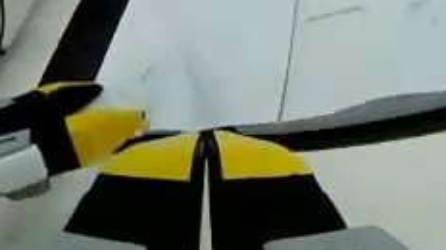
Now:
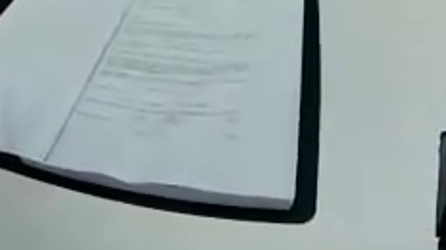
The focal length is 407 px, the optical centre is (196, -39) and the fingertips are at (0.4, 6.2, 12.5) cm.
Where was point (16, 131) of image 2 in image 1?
[218, 92]
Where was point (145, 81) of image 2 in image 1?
out of view
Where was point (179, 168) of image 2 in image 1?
out of view
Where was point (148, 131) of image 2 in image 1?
out of view
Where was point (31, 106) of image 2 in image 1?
[234, 47]
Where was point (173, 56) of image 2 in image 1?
out of view
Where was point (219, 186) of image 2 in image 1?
out of view
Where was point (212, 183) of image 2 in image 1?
out of view
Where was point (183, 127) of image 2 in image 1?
out of view
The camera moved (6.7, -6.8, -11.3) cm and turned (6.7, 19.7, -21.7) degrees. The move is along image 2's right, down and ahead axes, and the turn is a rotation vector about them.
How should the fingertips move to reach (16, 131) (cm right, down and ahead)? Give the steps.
Same point in image 1: (218, 92)
Lens distortion: too large to triangulate
Estimated depth ~ 30.0 cm
Right of the camera ~ -15.3 cm
Down from the camera ~ 14.5 cm
From the fingertips = (right, down, depth) - fingertips = (-15.3, 14.5, 30.0) - (0.4, 6.2, 12.5) = (-15.7, 8.3, 17.5) cm
Is that point where the fingertips would close? no
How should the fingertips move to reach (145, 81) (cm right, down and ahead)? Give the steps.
Same point in image 1: out of view, so can't triangulate
Estimated depth ~ 33.8 cm
Right of the camera ~ -4.4 cm
Down from the camera ~ 10.4 cm
From the fingertips = (right, down, depth) - fingertips = (-4.4, 10.4, 33.8) - (0.4, 6.2, 12.5) = (-4.8, 4.2, 21.3) cm
Is that point where the fingertips would close? no
